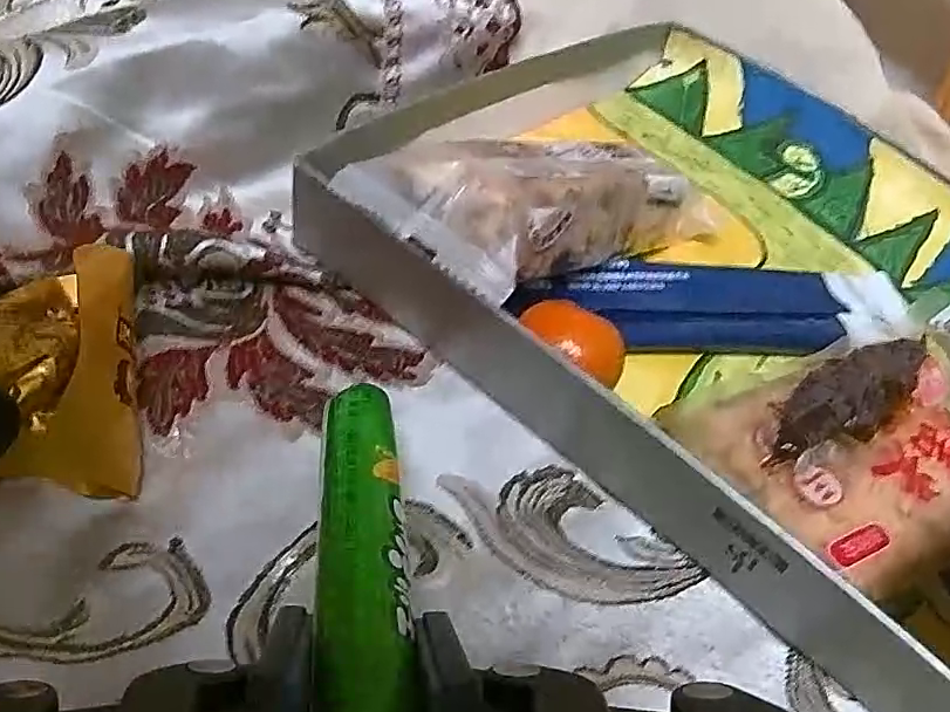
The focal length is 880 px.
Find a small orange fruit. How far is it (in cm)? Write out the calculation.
Location: (573, 340)
Endpoints: (535, 302), (623, 367)
Size in the image = sqrt((623 - 535)^2 + (367 - 302)^2) = 109 px
Physical size ≈ 3.1 cm
Depth = focal length * physical size / size in the image = 880 * 3.1 / 109 = 25.0 cm
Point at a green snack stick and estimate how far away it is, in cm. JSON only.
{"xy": [360, 553], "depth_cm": 15.0}
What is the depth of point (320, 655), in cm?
13.2
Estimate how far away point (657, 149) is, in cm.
36.4
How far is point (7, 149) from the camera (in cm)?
24.5
